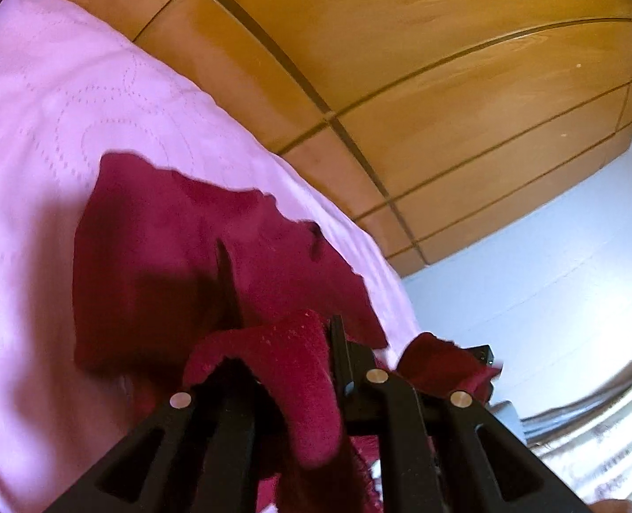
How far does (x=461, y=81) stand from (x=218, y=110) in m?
0.507

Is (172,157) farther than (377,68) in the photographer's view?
No

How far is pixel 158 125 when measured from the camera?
0.779 ft

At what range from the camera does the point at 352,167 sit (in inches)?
25.49

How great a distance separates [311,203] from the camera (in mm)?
515

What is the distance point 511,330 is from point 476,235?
51.7 centimetres

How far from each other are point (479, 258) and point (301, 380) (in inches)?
55.72

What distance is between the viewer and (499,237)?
116.5 cm

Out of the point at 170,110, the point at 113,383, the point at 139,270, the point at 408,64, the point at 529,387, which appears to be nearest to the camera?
the point at 113,383

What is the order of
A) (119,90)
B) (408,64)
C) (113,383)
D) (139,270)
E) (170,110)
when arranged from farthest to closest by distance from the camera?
(408,64)
(170,110)
(119,90)
(139,270)
(113,383)

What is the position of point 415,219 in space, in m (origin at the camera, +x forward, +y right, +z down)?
(0.926, 0.361, -0.135)

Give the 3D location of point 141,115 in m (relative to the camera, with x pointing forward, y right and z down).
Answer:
(0.219, -0.189, -0.153)

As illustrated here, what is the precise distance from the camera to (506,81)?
43.4 centimetres

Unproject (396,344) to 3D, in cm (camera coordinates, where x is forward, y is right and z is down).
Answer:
(64.0, 20.4, 22.4)

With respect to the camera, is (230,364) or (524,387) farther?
(524,387)

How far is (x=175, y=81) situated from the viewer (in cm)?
28.3

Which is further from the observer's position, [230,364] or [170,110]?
[170,110]

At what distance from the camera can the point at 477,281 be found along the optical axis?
1.194 m

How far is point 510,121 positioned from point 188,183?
82.2 cm

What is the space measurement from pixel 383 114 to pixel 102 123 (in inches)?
20.44

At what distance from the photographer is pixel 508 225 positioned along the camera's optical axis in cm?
114.9

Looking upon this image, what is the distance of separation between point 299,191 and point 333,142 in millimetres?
162

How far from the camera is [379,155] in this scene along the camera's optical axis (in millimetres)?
626
